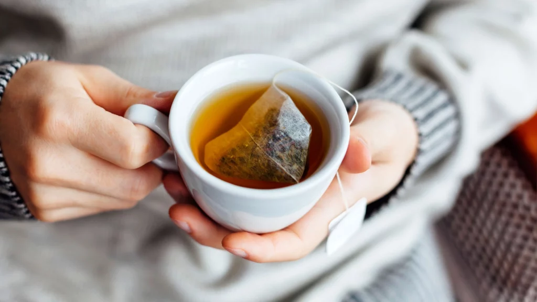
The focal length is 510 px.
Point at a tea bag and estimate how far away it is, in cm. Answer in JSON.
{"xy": [264, 142], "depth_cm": 24.4}
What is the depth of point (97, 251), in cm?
33.9
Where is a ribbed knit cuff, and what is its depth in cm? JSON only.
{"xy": [426, 119], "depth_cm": 33.7}
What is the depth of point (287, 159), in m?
0.24
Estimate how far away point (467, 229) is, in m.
0.42
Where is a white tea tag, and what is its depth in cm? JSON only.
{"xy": [345, 225], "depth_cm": 28.8}
